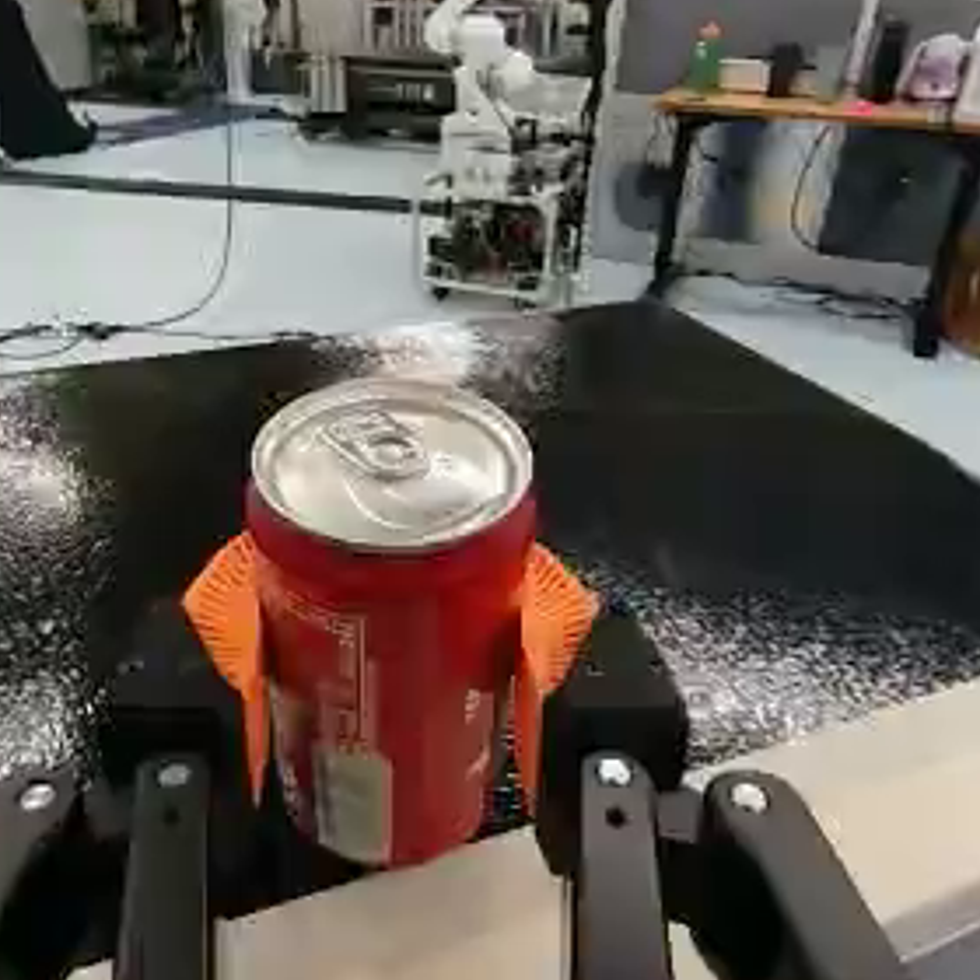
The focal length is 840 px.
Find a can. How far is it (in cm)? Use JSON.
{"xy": [386, 509], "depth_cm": 15.6}
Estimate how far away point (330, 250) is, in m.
3.600
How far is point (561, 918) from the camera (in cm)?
20.3
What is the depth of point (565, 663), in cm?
15.2
